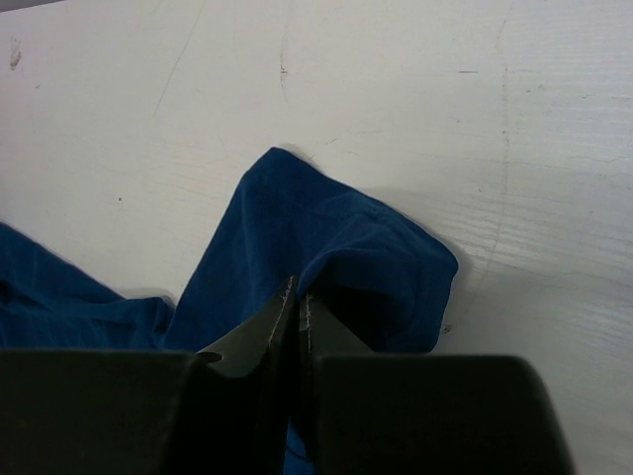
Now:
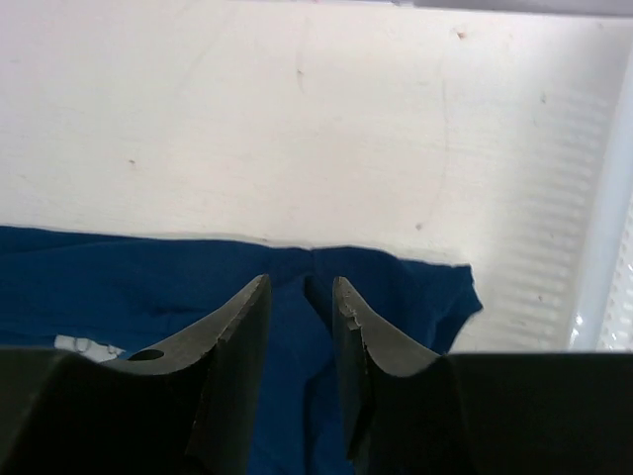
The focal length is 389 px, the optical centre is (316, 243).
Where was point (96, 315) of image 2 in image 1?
hidden
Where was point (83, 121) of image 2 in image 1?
[82, 149]
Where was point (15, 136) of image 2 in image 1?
[38, 166]
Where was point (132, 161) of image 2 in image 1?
[119, 198]
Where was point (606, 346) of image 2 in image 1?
out of view
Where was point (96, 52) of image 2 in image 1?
[90, 68]
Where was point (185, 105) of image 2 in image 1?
[163, 127]
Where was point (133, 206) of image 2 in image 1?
[120, 251]
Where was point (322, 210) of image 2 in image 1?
hidden
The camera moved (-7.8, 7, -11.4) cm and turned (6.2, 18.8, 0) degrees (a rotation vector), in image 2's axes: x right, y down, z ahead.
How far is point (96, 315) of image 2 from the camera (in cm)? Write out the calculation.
Same point in image 1: hidden, so can't triangulate
Depth by eye ≈ 34.0 cm
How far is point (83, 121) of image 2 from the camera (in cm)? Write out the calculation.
Same point in image 1: (82, 149)
Lens distortion: small
Corrected for the turn = (82, 149) rotated by (-6.2, -18.8, 0) degrees = (-135, 170)
Shift in x = -135 - 83 = -218 px
Pixels from centre = -135 - 316 = -451 px
Depth = (focal length · move right - pixels from centre · move ahead) / shift = (389 · (-7.8) - (-451) · (-11.4)) / (-218) = (-3034.2 - 5141.4) / (-218) = -8175.6 / (-218) = 37.5 cm
